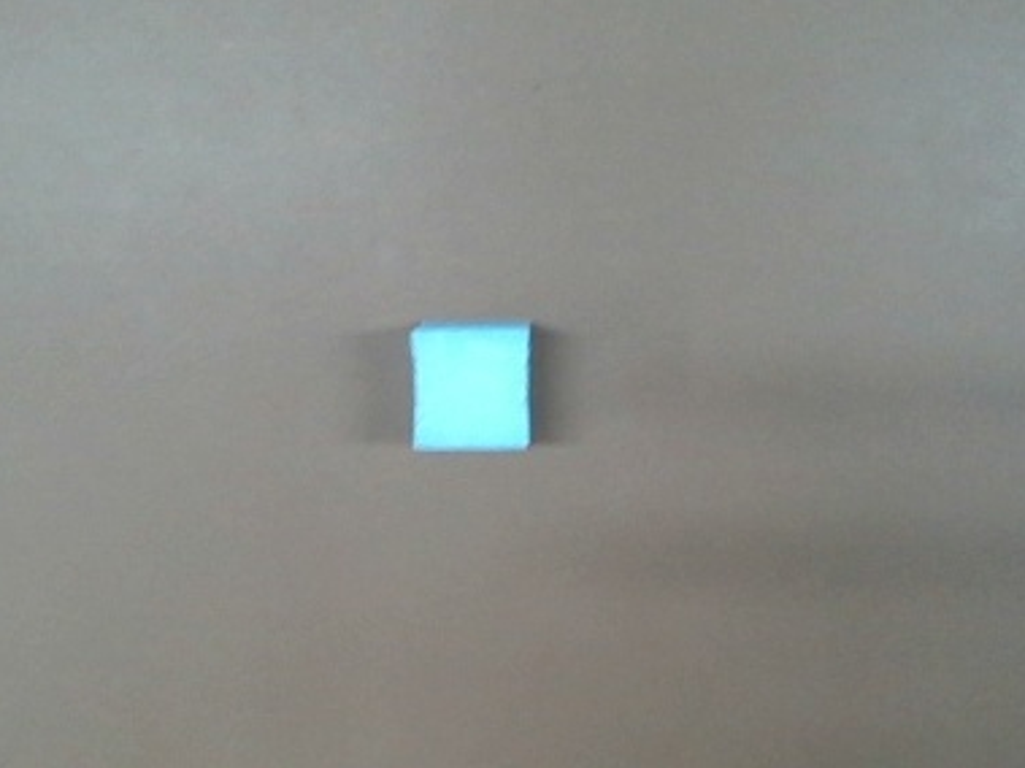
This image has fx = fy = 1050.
How wide is the blue block where the fingers would close on it, in cm? Round it. Answer: 6 cm.
